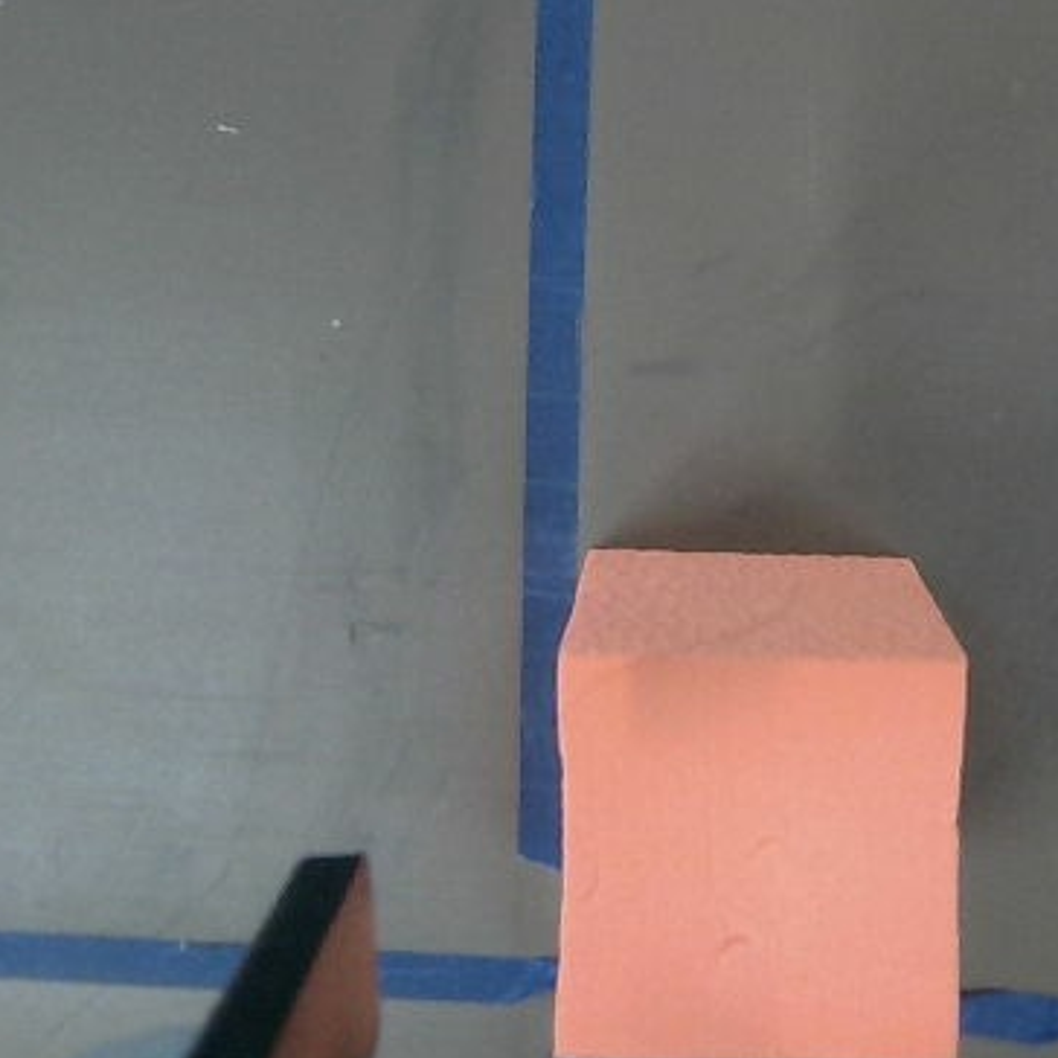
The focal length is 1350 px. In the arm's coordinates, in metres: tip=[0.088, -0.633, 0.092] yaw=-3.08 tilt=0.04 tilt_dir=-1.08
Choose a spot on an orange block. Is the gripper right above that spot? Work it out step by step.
Orange block: at (762, 707)
Going straight down, the gripper lands at: (764, 781)
Offset right in the picture ≈ 0.000 m
Offset up in the picture ≈ 0.011 m
Picture right, in the arm's axes = (cos(yaw), sin(yaw)) = (cos(-3.08), sin(-3.08)) = (-0.998, -0.062)
Picture up, in the arm's axes = (-sin(yaw), cos(yaw)) = (0.062, -0.998)
Move = offset right × picture right + offset up × picture up = 0.000 × (-0.998, -0.062) + 0.011 × (0.062, -0.998) = (0.001, -0.011) m
Goal = tip + move = (0.088, -0.633) + (0.001, -0.011) = (0.089, -0.644) m
Distance to move = √(0.001² + (-0.011)²) = 0.011 m
Lined up (within 0.02 m)? 0.011 < 0.02, so yes
